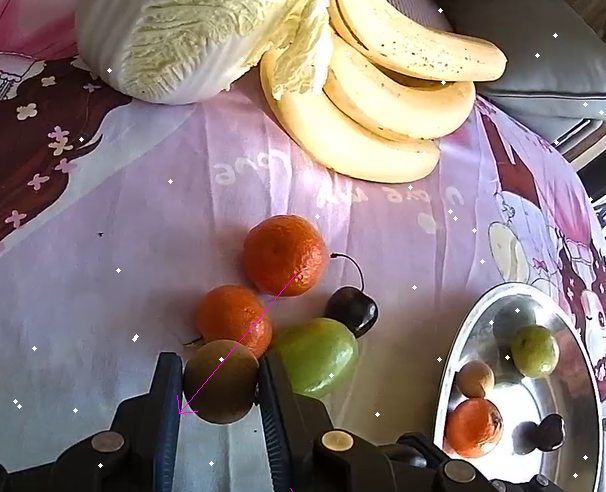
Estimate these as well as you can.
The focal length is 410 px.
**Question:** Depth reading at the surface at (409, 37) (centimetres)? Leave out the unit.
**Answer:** 22.2

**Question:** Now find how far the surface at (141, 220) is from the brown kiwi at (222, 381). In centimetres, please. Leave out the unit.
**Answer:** 10.8

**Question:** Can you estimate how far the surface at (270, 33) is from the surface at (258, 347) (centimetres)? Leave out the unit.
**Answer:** 14.6

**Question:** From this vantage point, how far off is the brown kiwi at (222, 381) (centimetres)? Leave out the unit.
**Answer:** 11.5

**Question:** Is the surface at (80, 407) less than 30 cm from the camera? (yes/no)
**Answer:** Yes.

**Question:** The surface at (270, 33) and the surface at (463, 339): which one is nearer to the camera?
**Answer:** surface at (270, 33)

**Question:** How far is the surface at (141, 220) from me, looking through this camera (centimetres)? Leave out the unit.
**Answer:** 19.0

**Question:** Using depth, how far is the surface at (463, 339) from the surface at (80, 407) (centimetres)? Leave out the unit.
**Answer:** 20.2

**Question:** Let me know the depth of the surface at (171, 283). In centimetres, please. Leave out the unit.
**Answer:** 18.5

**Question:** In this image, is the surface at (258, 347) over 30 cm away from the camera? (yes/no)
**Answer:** No.

